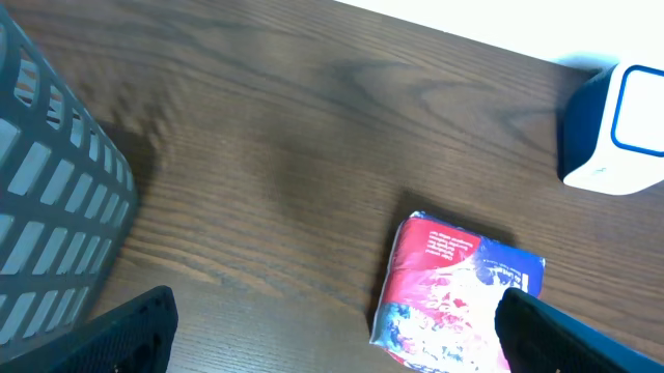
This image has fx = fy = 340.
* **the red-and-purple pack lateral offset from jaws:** 98 mm right.
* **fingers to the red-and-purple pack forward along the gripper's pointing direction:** 151 mm.
